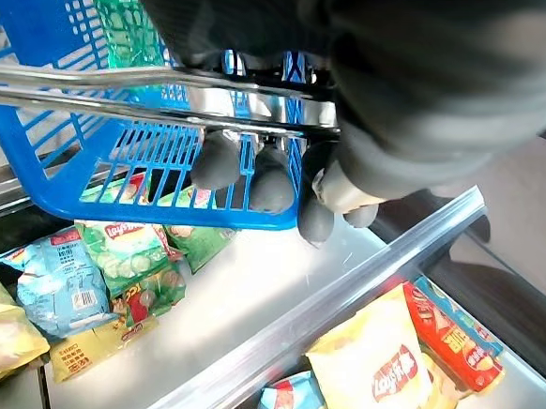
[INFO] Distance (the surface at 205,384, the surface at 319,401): 0.20 m
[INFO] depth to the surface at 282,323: 0.36 m
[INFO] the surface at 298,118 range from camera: 0.12 m
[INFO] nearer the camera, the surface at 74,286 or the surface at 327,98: The surface at 327,98
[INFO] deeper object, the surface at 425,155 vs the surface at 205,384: The surface at 205,384
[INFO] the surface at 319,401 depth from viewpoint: 0.42 m
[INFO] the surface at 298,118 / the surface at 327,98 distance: 0.02 m
